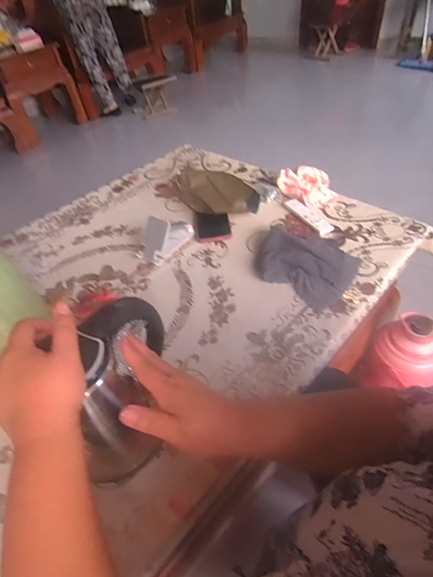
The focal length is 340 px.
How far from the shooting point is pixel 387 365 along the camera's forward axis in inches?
30.50

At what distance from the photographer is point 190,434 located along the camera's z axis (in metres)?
0.325

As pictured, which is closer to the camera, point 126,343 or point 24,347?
point 24,347

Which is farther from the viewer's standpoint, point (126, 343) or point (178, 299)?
point (178, 299)

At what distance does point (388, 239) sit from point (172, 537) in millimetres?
663

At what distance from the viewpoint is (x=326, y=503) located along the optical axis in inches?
12.04

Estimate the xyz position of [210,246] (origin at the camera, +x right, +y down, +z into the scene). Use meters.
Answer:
(-0.014, -0.095, 0.762)

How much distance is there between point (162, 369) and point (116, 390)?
6.8 centimetres

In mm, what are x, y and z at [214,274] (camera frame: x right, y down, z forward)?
(-5, -30, 697)

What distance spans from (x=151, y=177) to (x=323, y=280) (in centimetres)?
64.2

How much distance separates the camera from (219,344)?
57.8 cm

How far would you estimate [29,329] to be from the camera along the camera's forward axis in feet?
1.166

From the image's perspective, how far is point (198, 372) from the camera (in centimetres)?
54.3

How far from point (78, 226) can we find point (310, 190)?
0.591m

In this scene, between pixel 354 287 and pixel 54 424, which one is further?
pixel 354 287

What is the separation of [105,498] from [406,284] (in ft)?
4.576

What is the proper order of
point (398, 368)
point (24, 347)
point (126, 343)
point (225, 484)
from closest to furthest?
point (24, 347) → point (126, 343) → point (225, 484) → point (398, 368)

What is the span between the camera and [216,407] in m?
0.355

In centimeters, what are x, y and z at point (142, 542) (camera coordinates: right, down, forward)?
(-8.7, 29.9, 40.0)

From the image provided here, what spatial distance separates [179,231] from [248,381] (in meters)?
0.401

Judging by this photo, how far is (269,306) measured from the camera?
62.5 centimetres

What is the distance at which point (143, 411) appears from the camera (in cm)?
32.2

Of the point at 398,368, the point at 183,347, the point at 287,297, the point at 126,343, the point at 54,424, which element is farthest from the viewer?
the point at 398,368
